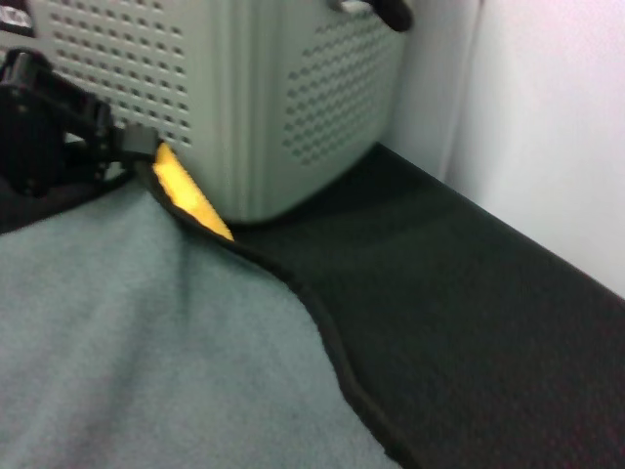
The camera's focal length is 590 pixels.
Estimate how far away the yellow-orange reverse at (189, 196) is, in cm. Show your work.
Physical size: about 1.7 cm
Endpoints: (176, 206), (199, 189)
Apparent size = sqrt((199 - 176)^2 + (206 - 189)^2) = 29 px
Depth = focal length * physical size / apparent size = 590 * 1.7 / 29 = 34.6 cm
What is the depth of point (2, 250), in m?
0.317
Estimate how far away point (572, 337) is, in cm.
32.2
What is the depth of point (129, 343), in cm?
27.0
